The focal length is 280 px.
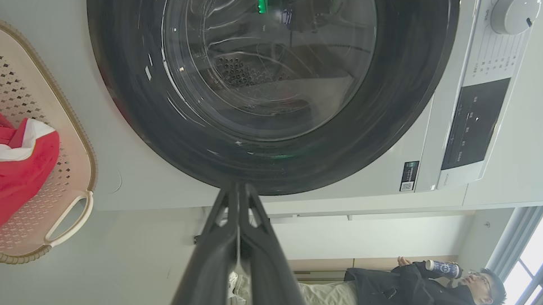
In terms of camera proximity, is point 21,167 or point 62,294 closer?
point 21,167

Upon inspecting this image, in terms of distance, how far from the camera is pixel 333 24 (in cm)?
40.0

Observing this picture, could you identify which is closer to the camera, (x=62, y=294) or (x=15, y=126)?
(x=15, y=126)

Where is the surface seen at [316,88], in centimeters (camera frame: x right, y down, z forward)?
(7.0, -10.0, 44.4)

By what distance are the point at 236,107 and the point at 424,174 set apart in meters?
0.344

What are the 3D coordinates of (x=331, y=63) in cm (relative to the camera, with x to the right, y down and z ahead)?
(9.0, -13.3, 42.4)

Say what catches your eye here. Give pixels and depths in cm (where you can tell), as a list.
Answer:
- door (406, 100): 37.6 cm
- person (406, 302)

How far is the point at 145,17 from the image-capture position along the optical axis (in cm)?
34.3

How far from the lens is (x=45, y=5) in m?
0.346

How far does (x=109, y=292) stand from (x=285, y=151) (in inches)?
23.50

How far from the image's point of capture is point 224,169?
431 millimetres

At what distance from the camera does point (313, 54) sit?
0.423m

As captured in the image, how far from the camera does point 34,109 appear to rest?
377 mm

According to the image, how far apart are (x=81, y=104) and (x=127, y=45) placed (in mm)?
162

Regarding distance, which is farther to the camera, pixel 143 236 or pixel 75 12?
pixel 143 236

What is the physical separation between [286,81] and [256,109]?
2.66 inches

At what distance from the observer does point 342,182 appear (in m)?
0.516

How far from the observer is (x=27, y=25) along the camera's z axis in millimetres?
358
